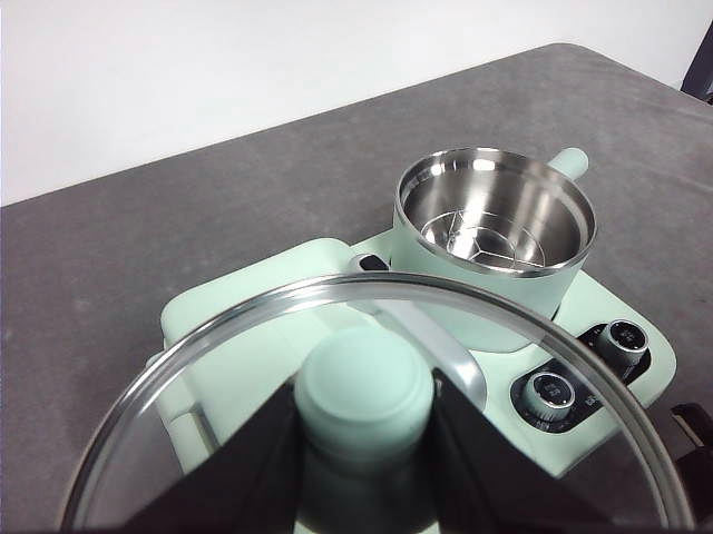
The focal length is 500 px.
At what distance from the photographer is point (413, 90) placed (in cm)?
82.6

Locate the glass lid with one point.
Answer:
(213, 368)

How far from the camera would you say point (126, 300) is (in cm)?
49.6

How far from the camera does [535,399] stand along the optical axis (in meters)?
0.36

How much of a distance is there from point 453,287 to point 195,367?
227 millimetres

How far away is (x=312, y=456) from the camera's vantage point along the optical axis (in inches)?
4.06

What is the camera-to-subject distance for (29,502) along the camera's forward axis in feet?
1.19

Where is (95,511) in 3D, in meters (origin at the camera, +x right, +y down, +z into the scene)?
(-0.072, 0.066, 0.136)

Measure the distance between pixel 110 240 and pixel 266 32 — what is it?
1.051ft

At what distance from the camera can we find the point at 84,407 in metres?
0.42

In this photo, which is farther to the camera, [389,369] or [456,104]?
[456,104]

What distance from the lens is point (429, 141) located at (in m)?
0.72

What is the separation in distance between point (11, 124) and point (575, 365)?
2.005ft

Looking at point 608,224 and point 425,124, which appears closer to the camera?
point 608,224

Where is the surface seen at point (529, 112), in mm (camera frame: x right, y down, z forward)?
(257, -242, 794)

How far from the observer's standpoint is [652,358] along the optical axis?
0.41 metres

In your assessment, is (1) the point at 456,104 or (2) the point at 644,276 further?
(1) the point at 456,104

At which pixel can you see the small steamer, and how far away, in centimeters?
[496,238], 45.8 centimeters

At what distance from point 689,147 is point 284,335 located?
0.69 metres
